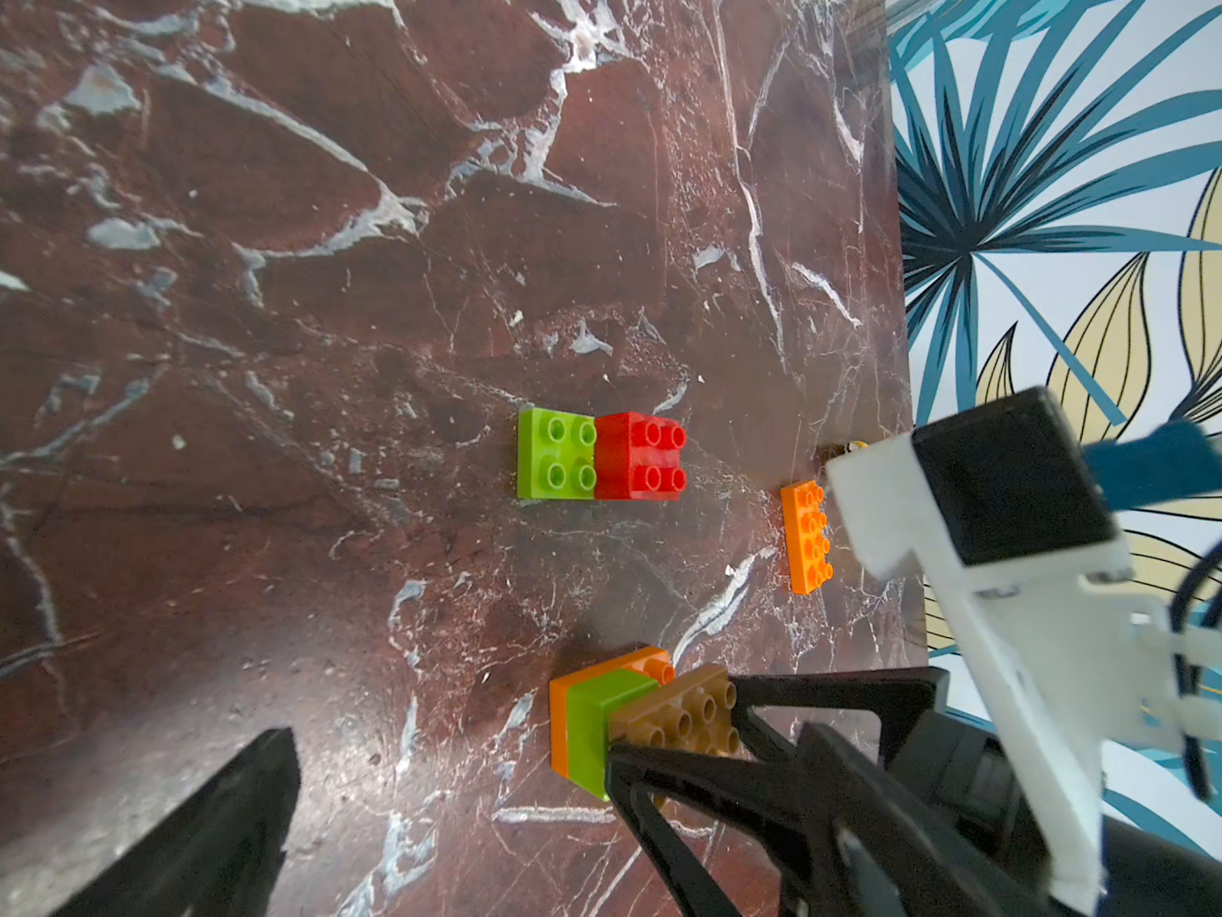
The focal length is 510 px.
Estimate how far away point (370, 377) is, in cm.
16.2
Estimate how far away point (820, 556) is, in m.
0.337
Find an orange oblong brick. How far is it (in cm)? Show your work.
Position in the image: (803, 498)
Edge pixels: (801, 482), (813, 590)
Size in the image = sqrt((813 - 801)^2 + (590 - 482)^2) = 109 px
Physical size: about 6.7 cm
Depth = focal length * physical size / size in the image = 510 * 6.7 / 109 = 31.3 cm
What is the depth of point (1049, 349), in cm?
48.4
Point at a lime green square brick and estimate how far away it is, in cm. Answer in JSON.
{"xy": [554, 466], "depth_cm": 19.3}
